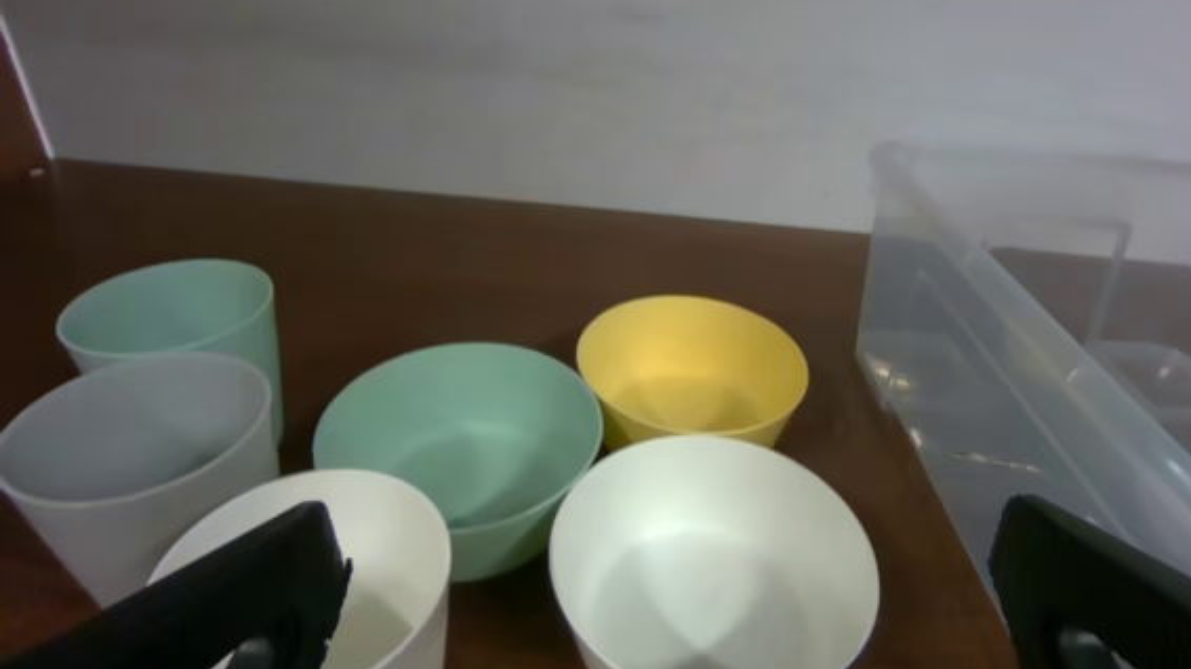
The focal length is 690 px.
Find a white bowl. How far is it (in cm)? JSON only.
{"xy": [716, 566], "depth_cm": 28.8}
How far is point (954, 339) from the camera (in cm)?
30.7
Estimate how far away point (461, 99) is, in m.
0.579
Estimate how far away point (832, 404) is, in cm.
40.6
